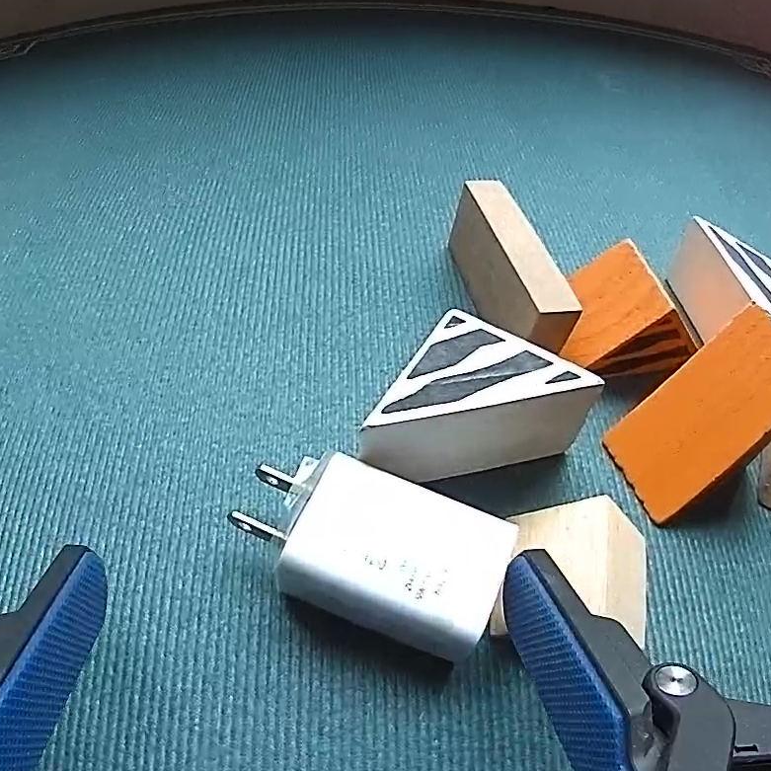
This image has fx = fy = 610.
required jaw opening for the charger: 1.2 in.
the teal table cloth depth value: 7.8 in.
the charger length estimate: 1.8 in.
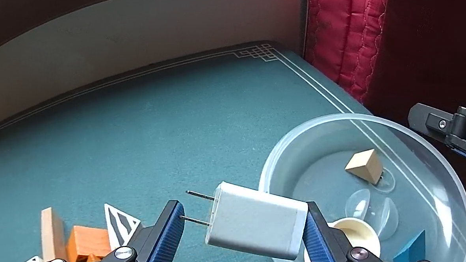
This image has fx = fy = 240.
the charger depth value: 4.0 in.
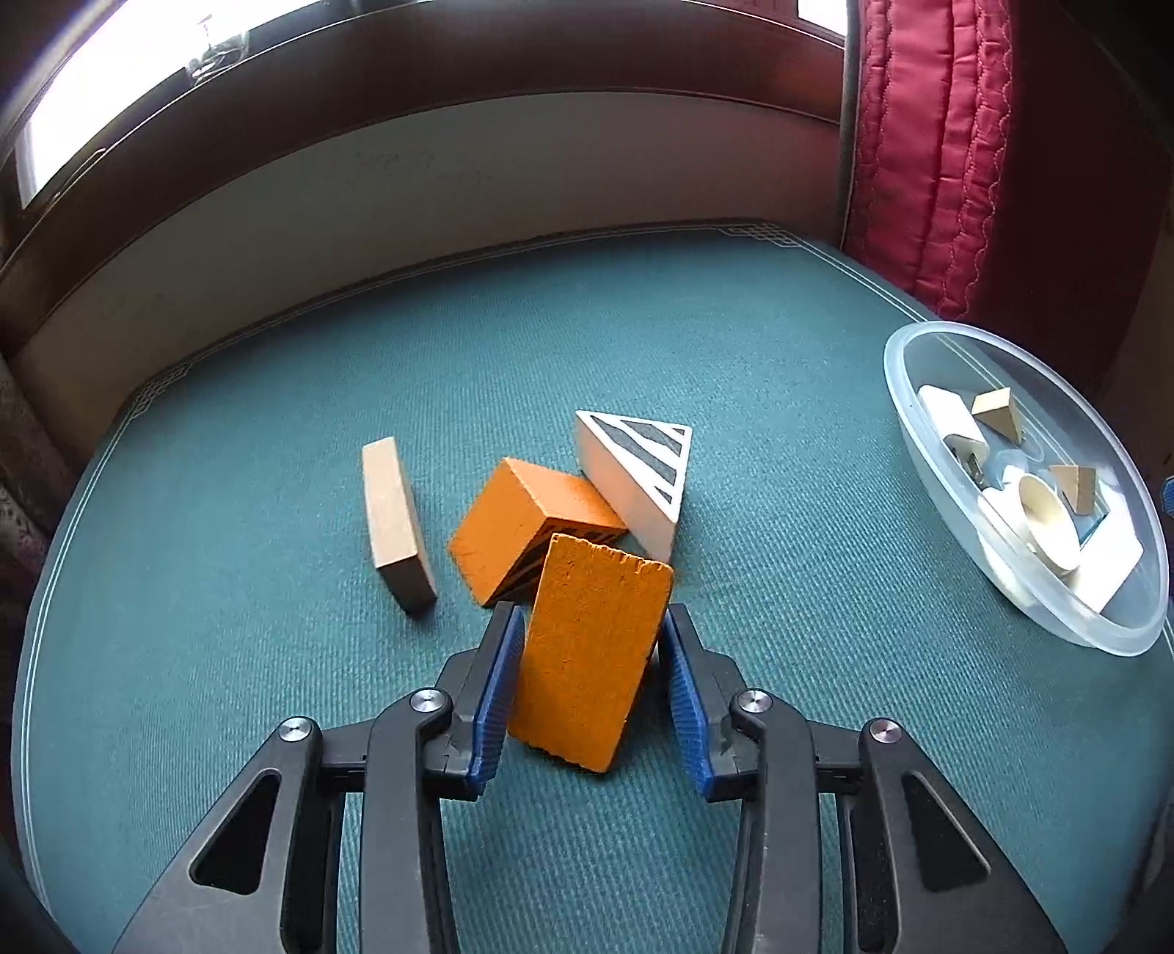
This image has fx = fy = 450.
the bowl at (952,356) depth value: 8.1 in.
